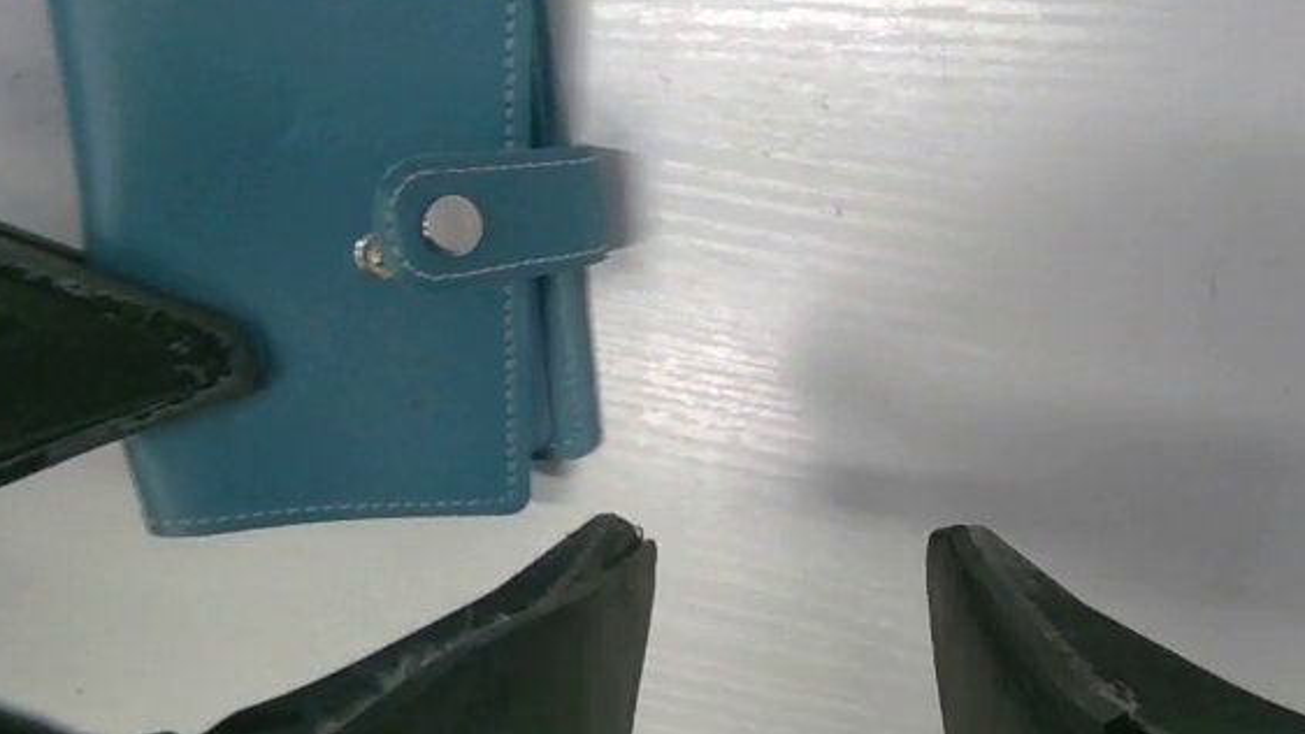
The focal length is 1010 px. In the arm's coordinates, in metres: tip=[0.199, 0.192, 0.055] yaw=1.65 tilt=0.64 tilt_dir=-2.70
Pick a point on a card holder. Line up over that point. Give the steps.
Card holder: at (335, 180)
Where the gripper would land: (853, 438)
Error right in the picture ≈ -0.087 m
Error up in the picture ≈ 0.049 m
Picture right, in the arm's axes = (cos(yaw), sin(yaw)) = (cos(1.65), sin(1.65)) = (-0.079, 0.997)
Picture up, in the arm's axes = (-sin(yaw), cos(yaw)) = (-0.997, -0.079)
Move = error right * picture right + error up * picture up = -0.087 * (-0.079, 0.997) + 0.049 * (-0.997, -0.079) = (-0.042, -0.091) m
New position = tip + move = (0.199, 0.192) + (-0.042, -0.091) = (0.157, 0.101) m
Length of the move = sqrt((-0.042)^2 + (-0.091)^2) = 0.100 m
Lined up before moving (within 0.02 m)? 0.100 >= 0.02, so no
